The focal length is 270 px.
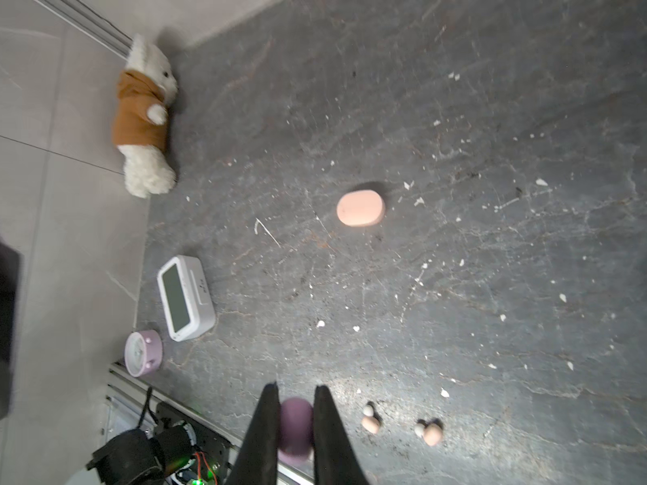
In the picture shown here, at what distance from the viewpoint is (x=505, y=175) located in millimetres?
308

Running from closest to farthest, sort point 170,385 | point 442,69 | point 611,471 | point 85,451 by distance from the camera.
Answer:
point 611,471 < point 442,69 < point 170,385 < point 85,451

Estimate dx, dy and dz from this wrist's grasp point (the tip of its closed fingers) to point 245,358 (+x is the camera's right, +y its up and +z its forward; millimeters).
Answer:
(-120, -129, 343)

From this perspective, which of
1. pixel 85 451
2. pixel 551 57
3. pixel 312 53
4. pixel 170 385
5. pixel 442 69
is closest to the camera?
pixel 551 57

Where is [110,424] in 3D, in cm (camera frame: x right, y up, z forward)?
(-50.6, -40.6, 59.2)

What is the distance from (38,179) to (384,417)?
74.2cm

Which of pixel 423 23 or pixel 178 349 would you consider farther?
pixel 178 349

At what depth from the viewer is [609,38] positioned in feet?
0.936

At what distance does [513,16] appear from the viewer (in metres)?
0.321

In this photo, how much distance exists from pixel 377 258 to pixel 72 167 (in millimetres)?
669

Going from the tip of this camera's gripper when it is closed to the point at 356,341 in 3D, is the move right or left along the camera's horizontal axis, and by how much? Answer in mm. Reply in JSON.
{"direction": "right", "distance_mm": 51}

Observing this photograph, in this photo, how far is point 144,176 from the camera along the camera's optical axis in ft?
1.777

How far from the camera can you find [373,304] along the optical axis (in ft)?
1.162

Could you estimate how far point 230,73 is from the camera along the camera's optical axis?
52.7 centimetres

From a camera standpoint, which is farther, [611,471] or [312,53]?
[312,53]

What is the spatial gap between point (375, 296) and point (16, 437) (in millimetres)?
743

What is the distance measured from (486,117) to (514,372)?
252mm

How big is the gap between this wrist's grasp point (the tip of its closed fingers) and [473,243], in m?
0.283

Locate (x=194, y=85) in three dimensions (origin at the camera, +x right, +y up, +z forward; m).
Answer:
(-0.289, 0.327, 0.579)

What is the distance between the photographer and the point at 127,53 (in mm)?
626

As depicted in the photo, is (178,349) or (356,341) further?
(178,349)

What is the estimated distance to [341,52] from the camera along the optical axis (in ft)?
1.362

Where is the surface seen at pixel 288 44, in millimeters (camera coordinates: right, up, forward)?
(-63, 318, 464)

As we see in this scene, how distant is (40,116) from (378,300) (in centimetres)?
72.6

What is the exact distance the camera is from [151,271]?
1.908 ft

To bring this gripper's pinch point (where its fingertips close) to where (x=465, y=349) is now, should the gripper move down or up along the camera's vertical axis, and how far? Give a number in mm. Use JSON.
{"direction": "down", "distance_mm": 57}

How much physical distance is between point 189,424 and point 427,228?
0.499 m
